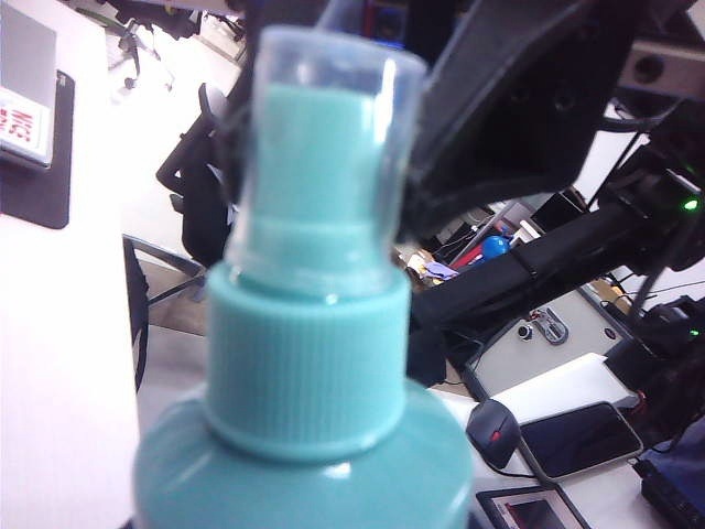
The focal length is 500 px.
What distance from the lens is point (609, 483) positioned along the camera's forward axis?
1.981ft

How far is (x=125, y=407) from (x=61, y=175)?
0.233 meters

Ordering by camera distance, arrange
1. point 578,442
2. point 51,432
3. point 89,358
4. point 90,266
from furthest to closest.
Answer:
point 578,442
point 90,266
point 89,358
point 51,432

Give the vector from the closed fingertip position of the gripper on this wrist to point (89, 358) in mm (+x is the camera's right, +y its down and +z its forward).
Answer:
(-166, 22, 229)

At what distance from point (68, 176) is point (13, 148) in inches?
2.22

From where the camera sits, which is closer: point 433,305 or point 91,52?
point 433,305

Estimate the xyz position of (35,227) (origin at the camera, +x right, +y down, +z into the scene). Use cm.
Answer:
(-24.3, -2.9, 37.5)

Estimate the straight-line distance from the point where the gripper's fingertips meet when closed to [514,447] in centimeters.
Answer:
53.5

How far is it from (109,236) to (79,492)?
0.226 m

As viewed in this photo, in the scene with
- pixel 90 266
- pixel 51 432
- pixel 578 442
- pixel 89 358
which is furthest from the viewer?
pixel 578 442

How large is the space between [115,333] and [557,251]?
1.132ft

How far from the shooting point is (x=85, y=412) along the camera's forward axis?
11.62 inches

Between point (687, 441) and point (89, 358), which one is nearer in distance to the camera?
point (89, 358)

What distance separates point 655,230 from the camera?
41.5 centimetres

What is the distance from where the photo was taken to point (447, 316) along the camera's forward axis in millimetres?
387

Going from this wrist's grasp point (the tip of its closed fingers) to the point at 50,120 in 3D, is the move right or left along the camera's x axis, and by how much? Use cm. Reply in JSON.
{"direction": "left", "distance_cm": 26.6}

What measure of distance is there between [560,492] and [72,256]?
538 millimetres

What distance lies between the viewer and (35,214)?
380 mm

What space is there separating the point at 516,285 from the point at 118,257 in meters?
0.324

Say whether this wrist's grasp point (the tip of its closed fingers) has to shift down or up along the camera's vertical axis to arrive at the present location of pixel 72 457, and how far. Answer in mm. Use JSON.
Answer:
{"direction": "down", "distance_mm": 66}

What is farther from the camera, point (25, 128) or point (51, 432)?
point (25, 128)

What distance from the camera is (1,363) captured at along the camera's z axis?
0.925 feet

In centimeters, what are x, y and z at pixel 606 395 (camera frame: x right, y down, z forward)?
(31.8, 16.8, 65.4)

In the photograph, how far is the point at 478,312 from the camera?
396mm

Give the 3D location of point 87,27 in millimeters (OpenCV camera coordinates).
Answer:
(-400, -349, 732)

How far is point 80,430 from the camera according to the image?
28.5 centimetres

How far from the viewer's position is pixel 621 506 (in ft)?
1.924
